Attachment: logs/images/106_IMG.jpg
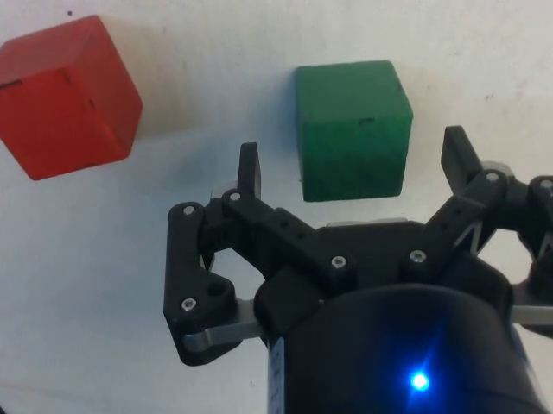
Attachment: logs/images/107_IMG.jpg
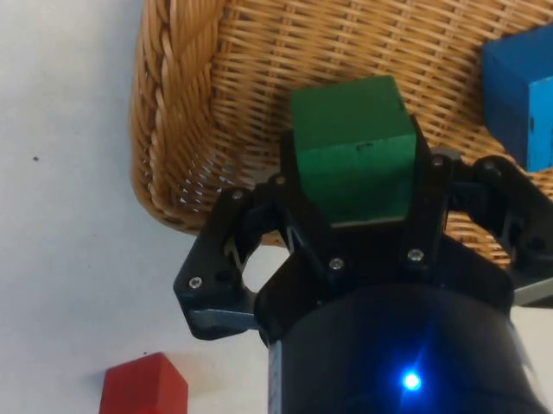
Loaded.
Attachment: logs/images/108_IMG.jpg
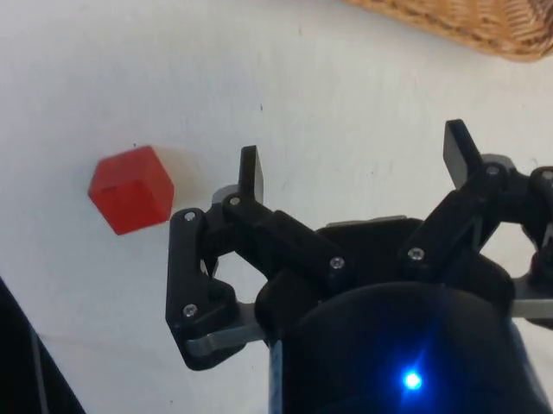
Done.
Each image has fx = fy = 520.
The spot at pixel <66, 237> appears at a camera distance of 51.6 centimetres.
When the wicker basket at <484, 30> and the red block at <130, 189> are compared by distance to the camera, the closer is the wicker basket.
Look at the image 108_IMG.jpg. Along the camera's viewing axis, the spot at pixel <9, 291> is 56.4 centimetres out.
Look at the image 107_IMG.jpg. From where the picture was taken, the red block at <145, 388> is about 39.4 centimetres away.
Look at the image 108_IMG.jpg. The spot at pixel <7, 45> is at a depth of 39.3 centimetres.
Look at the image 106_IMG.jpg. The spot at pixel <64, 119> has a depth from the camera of 22.3 centimetres.
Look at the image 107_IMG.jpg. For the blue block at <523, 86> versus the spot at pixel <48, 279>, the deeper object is the spot at pixel <48, 279>.
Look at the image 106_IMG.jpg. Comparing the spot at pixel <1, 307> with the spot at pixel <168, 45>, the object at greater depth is the spot at pixel <1, 307>.
